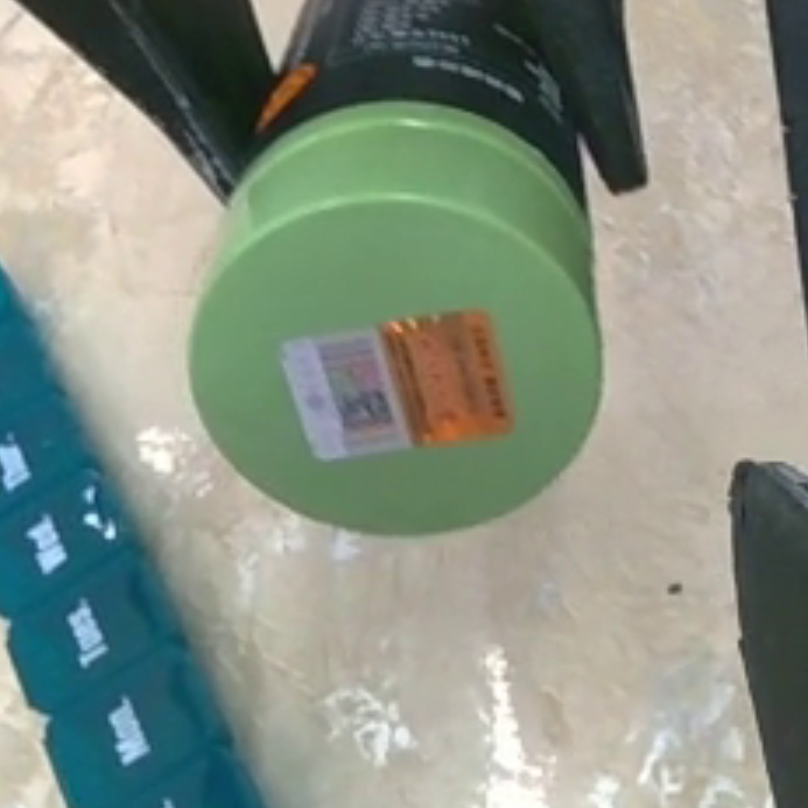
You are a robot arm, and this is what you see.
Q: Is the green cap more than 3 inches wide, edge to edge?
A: No.
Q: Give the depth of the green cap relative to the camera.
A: Looking through the camera, the green cap is about 6.3 inches away.
